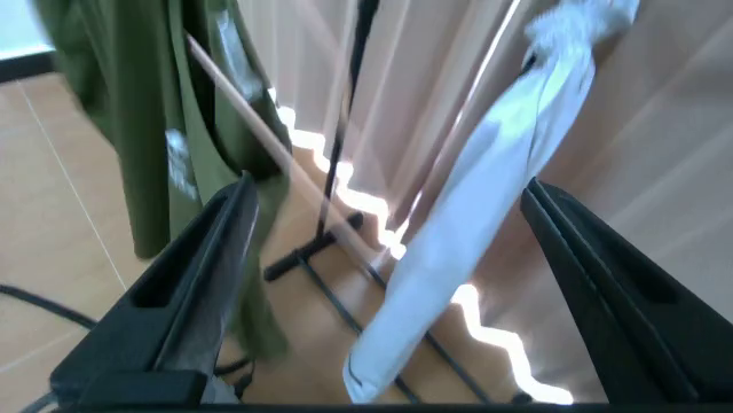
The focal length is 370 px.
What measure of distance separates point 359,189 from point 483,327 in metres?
0.59

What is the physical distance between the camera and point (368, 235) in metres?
1.22

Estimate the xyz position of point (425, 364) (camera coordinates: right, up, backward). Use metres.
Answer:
(0.172, -0.438, -1.042)

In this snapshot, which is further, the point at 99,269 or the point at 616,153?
the point at 99,269

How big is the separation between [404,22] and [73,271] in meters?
1.09

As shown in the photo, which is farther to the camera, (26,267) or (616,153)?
(26,267)

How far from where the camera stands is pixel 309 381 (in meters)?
0.98

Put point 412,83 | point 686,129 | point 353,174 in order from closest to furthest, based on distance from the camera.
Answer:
point 686,129 < point 412,83 < point 353,174

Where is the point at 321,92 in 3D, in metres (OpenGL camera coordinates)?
(-0.130, 0.349, -1.118)

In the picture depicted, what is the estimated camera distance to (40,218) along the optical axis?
1093 mm

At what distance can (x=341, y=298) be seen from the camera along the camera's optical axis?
1105mm

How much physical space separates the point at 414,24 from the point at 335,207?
2.196 feet

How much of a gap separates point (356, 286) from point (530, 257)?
50.2cm

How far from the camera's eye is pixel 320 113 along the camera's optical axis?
1.18 meters

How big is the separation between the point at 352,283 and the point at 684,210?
807mm

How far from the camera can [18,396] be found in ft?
2.78

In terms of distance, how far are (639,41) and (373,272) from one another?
0.86m

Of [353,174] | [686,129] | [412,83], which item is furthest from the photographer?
[353,174]

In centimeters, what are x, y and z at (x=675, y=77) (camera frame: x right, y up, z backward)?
(42.9, 18.1, -50.5)

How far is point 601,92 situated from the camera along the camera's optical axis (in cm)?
58.1

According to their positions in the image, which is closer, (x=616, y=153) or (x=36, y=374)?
(x=616, y=153)

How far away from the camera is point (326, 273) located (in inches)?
44.80

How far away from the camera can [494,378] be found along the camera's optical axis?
1.05m
